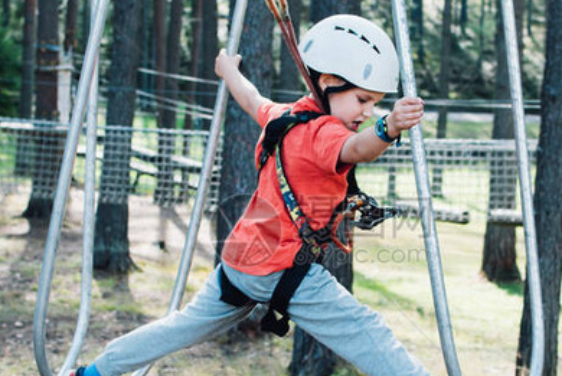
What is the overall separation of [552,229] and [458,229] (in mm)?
9127

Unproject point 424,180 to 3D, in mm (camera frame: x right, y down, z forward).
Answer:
(331, -17, 2663)

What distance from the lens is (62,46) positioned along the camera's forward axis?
13.1m

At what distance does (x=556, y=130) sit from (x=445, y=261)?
6.19 m

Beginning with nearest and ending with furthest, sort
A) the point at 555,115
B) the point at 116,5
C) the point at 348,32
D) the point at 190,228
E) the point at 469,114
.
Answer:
the point at 348,32
the point at 190,228
the point at 555,115
the point at 116,5
the point at 469,114

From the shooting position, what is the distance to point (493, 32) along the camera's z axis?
3856 centimetres

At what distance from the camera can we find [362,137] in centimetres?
287

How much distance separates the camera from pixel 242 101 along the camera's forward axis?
11.2 feet

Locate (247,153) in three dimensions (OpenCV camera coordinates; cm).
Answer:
(-23, -24, 807)

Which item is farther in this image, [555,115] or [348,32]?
[555,115]

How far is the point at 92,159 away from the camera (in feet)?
14.3

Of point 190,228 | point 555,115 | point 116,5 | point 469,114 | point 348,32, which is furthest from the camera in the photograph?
point 469,114

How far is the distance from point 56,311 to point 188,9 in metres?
27.3

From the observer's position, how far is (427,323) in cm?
945

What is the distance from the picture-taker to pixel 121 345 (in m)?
3.37

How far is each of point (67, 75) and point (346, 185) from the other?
10.2 metres

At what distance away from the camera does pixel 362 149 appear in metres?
2.90

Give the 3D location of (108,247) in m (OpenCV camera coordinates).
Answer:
(-1.65, 0.57, 11.15)

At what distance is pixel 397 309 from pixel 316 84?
6.93 meters

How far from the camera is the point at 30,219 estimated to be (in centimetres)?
1354

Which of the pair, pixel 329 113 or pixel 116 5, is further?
pixel 116 5

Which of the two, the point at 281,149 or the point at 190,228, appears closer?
the point at 281,149

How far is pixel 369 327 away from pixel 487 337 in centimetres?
618
